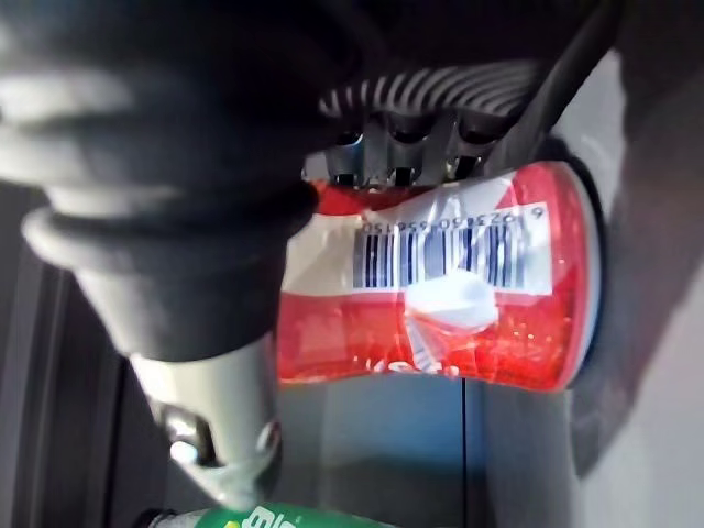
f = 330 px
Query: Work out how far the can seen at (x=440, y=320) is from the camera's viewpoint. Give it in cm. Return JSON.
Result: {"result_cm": 9.7}
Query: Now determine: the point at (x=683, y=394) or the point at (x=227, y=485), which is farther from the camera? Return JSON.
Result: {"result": "point at (x=227, y=485)"}
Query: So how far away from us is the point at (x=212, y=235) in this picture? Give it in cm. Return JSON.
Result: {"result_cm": 5.3}
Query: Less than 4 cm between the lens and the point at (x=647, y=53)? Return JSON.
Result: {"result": false}
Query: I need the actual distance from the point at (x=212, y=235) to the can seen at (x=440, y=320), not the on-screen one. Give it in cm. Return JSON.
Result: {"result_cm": 6.9}
